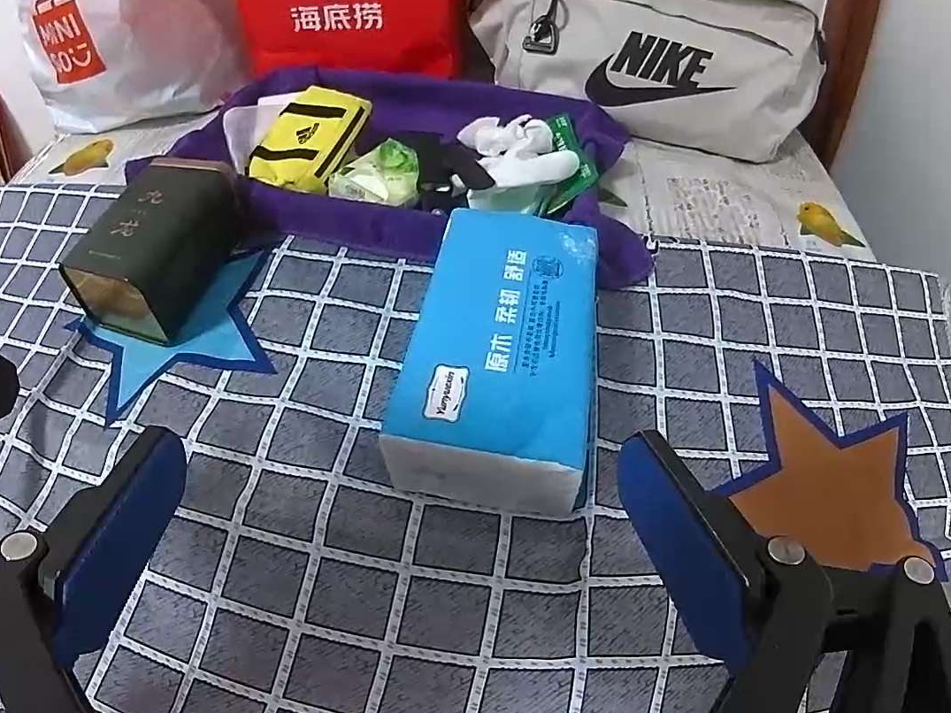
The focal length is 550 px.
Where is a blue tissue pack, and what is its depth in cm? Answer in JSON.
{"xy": [487, 418], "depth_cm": 22.0}
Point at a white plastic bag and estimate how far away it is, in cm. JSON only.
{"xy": [123, 43], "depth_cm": 45.5}
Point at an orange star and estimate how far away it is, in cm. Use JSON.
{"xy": [825, 490], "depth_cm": 22.0}
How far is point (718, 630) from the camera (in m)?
0.061
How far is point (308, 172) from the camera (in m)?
0.387
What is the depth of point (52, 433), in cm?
28.2
